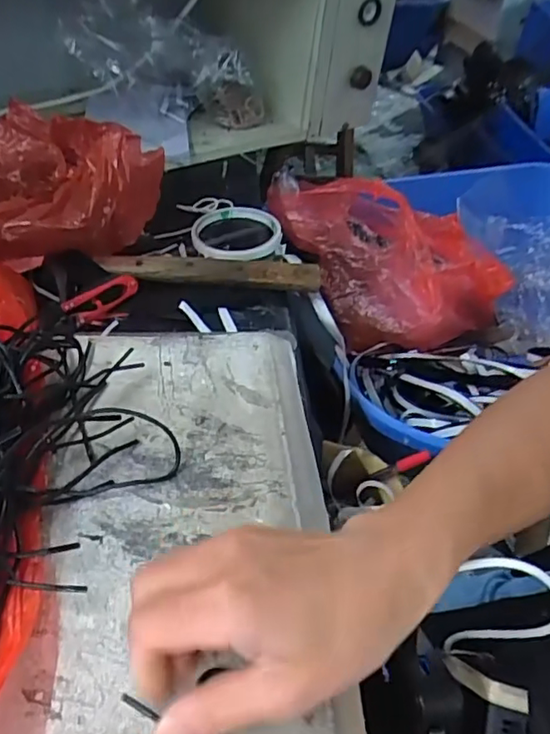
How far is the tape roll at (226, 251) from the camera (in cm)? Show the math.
Edges: (190, 232), (282, 235)
Physical span ~ 8.9 cm
Span in the image = sqrt((282 - 190)**2 + (235 - 232)**2) = 92 px
Focal length ~ 580 px
Distance = focal length * physical span / span in the image = 580 * 8.9 / 92 = 56.1 cm
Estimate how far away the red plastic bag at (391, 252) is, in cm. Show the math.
Edges: (267, 192), (513, 283)
Physical span ~ 33.1 cm
Span in the image = sqrt((513 - 267)**2 + (283 - 192)**2) = 262 px
Distance = focal length * physical span / span in the image = 580 * 33.1 / 262 = 73.3 cm
